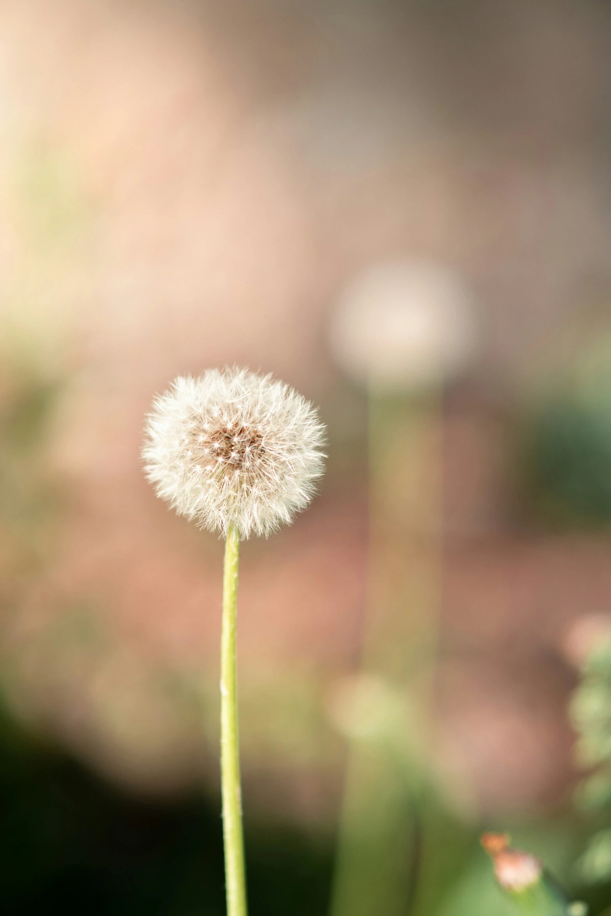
Give your best guess for how wide the dandelion seed at (234, 450) is. I need it in metres. Format: JSON

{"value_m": 0.042}

Give your best guess for how wide the brown center of seed head at (232, 447) is. I need it in metres. Format: JSON

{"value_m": 0.015}

Compute the depth of the brown center of seed head at (232, 447) in camera coordinates. I need it in metres. Format: JSON

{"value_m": 0.244}

